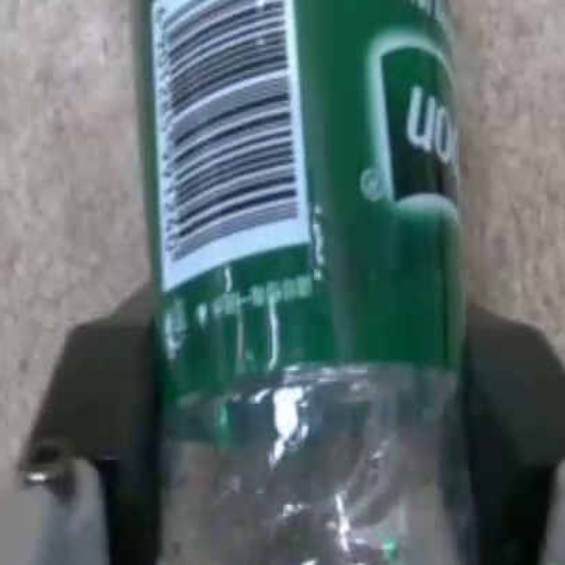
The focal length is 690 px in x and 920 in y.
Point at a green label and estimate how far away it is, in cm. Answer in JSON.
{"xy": [300, 140], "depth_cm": 10.2}
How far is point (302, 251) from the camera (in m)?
0.101
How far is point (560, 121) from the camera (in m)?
0.152
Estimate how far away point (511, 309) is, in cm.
14.5
